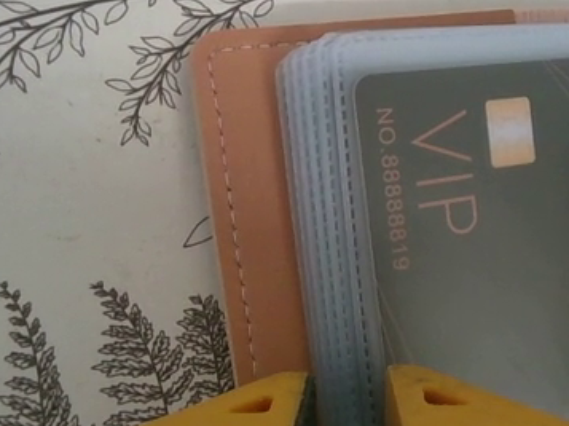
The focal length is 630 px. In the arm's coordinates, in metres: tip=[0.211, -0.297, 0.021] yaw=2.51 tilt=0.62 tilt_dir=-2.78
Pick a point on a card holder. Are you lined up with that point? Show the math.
Card holder: pixel (251, 262)
Going straight down, the gripper lands at: (339, 393)
Error right in the image ≈ -0.013 m
Error up in the image ≈ 0.021 m
Image right, in the arm's axes = (cos(yaw), sin(yaw)) = (cos(2.51), sin(2.51)) = (-0.807, 0.590)
Image up, in the arm's axes = (-sin(yaw), cos(yaw)) = (-0.590, -0.807)
Move = error right · image right + error up · image up = -0.013 · (-0.807, 0.590) + 0.021 · (-0.590, -0.807) = (-0.002, -0.025) m
New position = tip + move = (0.211, -0.297) + (-0.002, -0.025) = (0.209, -0.322) m
Length of the move = √((-0.002)² + (-0.025)²) = 0.025 m
Lined up (within 0.02 m)? 0.025 ≥ 0.02, so no
